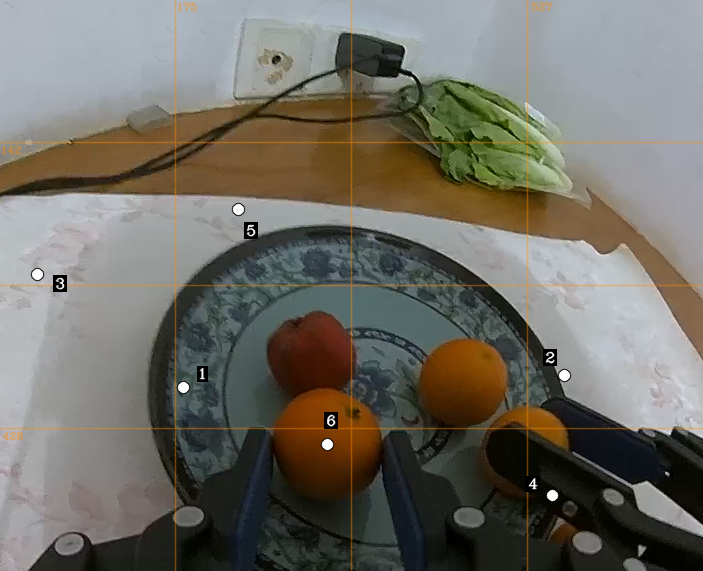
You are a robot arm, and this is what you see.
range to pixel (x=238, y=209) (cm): 23.9
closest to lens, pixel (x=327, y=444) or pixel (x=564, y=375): pixel (x=327, y=444)
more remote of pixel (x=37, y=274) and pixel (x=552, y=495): pixel (x=37, y=274)
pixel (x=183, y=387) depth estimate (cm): 12.8
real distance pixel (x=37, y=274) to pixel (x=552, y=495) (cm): 23.8
